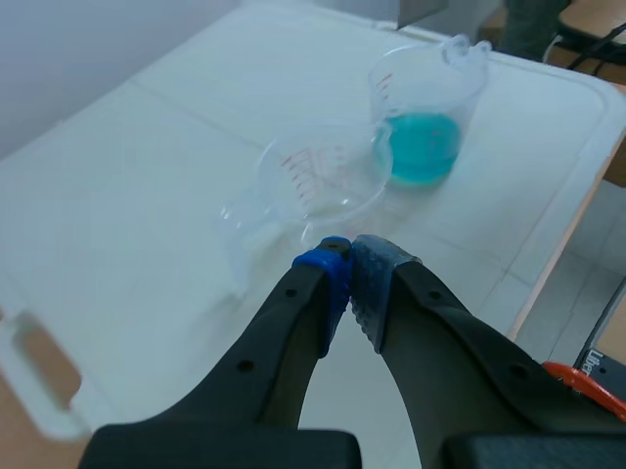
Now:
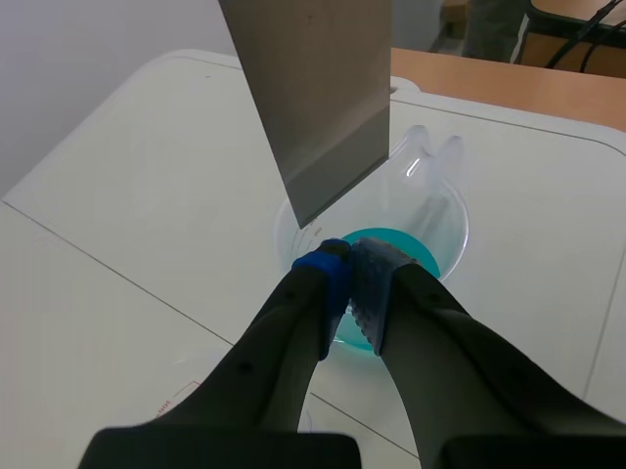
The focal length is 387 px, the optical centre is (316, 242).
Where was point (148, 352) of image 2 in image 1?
[240, 174]
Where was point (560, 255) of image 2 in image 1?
[544, 143]
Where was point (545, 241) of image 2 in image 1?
[535, 135]
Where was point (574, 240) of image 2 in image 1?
[555, 136]
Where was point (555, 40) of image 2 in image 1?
[574, 54]
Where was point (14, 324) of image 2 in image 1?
[134, 151]
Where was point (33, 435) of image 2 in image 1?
[153, 213]
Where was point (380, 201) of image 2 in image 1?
[427, 84]
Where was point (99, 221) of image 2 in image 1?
[201, 95]
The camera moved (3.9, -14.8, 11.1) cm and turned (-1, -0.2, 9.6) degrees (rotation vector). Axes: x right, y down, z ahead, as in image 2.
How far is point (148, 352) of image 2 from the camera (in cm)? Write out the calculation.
Same point in image 1: (240, 174)
Lens distortion: small
With the camera's turn undone = (240, 174) rotated by (1, 0.2, -9.6) degrees = (230, 181)
Parallax in y = 181 - 352 = -171 px
Pixels from centre = 181 - 242 = -61 px
Depth = (focal length · move down - pixels from centre · move ahead) / parallax = (387 · (-14.8) - (-61) · 11.1) / (-171) = (-5727.6 - (-677.1)) / (-171) = -5050.5 / (-171) = 29.5 cm
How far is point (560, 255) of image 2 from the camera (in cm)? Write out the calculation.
Same point in image 1: (544, 143)
Lens distortion: small
With the camera's turn undone = (544, 143) rotated by (1, 0.2, -9.6) degrees = (527, 98)
Parallax in y = 98 - 255 = -157 px
Pixels from centre = 98 - 242 = -144 px
Depth = (focal length · move down - pixels from centre · move ahead) / parallax = (387 · (-14.8) - (-144) · 11.1) / (-157) = (-5727.6 - (-1598.4)) / (-157) = -4129.2 / (-157) = 26.3 cm
